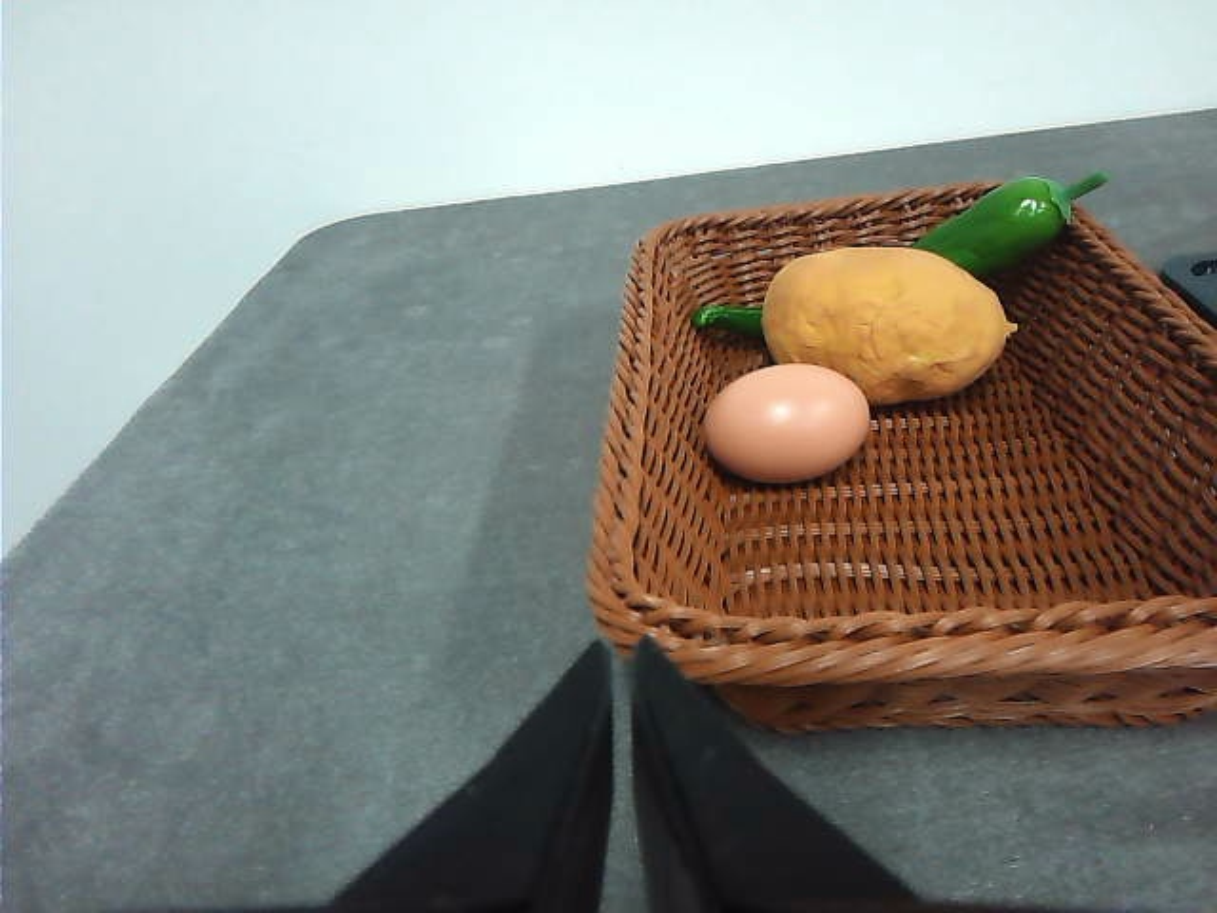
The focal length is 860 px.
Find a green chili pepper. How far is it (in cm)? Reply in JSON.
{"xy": [1023, 213], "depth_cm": 35.7}
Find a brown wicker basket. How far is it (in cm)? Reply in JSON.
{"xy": [1008, 562], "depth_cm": 27.9}
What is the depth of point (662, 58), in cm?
66.2
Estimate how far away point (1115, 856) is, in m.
0.206
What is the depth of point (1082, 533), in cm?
28.6
